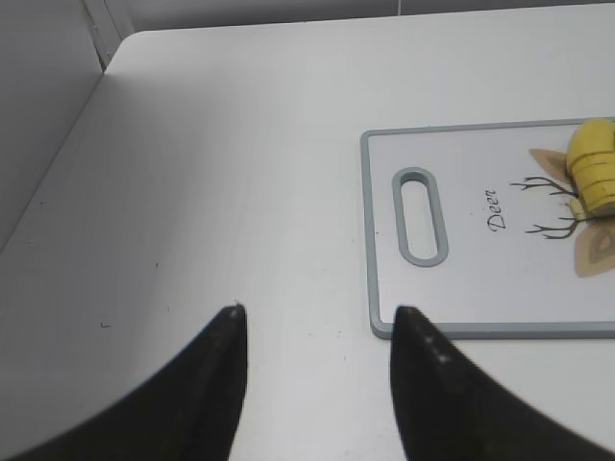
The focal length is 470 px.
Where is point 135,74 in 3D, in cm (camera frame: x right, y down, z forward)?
(-21.9, -17.8, 60.6)

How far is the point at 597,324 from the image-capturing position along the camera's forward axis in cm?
33.7

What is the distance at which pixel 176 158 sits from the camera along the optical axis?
49.5 centimetres

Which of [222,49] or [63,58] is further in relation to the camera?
[222,49]

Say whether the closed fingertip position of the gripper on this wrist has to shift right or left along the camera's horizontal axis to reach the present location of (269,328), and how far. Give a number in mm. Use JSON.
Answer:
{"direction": "left", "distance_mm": 32}

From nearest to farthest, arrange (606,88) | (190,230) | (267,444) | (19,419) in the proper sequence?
(267,444) → (19,419) → (190,230) → (606,88)

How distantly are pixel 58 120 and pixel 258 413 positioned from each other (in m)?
0.39

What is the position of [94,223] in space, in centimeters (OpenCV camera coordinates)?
(-19.9, 0.8, 44.5)

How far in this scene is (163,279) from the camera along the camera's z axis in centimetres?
39.7

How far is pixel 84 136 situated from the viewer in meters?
0.53

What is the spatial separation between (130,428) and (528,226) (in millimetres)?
388

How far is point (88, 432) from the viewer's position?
0.07 metres

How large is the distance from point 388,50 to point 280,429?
18.09 inches

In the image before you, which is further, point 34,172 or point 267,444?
point 34,172

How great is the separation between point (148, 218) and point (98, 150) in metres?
0.13

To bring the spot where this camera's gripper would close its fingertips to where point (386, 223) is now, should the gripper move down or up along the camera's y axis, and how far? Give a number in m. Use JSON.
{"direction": "up", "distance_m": 0.028}

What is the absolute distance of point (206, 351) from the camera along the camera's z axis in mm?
93

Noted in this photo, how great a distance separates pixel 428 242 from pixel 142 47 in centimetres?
48.1

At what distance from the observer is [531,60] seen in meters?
0.55

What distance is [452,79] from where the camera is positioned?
1.772 feet

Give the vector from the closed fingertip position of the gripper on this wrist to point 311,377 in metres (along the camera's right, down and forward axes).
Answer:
(0.000, 0.080, 0.214)

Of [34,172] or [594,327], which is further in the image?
[34,172]

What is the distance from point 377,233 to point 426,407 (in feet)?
1.04

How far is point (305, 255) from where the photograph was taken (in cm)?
40.1

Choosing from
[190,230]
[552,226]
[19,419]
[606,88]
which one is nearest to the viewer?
[19,419]

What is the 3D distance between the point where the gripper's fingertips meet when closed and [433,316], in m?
0.25

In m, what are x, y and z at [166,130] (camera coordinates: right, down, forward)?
(-0.157, -0.094, 0.527)
